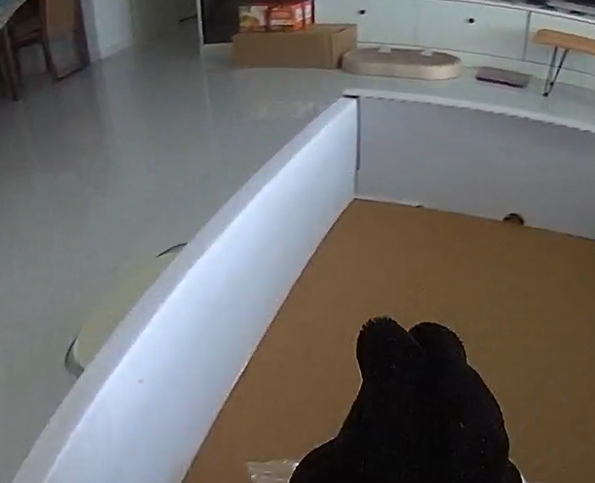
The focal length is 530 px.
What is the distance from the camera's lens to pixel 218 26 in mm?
3204

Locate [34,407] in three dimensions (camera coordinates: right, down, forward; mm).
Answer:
(-647, 343, 1099)

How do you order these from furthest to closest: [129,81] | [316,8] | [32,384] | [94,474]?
[129,81]
[316,8]
[32,384]
[94,474]

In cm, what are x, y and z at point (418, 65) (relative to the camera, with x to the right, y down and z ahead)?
(54.9, -90.1, 248.2)

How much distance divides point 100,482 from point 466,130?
1.160 feet

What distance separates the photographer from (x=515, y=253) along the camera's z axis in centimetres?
38.4

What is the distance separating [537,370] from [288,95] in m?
2.323

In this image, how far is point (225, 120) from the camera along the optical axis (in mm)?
2296

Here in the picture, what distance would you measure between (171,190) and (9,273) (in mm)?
626

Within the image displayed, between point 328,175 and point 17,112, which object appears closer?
point 328,175

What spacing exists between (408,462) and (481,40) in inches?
112.52

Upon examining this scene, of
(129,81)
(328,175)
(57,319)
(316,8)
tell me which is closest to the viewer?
(328,175)

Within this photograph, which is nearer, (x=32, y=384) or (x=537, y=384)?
(x=537, y=384)

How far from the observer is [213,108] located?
2.444 meters

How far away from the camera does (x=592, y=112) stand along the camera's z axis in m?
2.099

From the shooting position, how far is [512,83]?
2394mm

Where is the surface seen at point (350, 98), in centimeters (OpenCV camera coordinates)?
(3.8, -12.0, 42.5)

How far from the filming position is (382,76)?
2552 mm

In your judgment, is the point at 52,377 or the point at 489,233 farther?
the point at 52,377

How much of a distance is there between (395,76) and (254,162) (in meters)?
1.032

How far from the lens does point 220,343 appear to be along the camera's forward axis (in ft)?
0.893

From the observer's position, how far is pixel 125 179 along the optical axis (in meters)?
1.956

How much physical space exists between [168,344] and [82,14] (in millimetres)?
4328
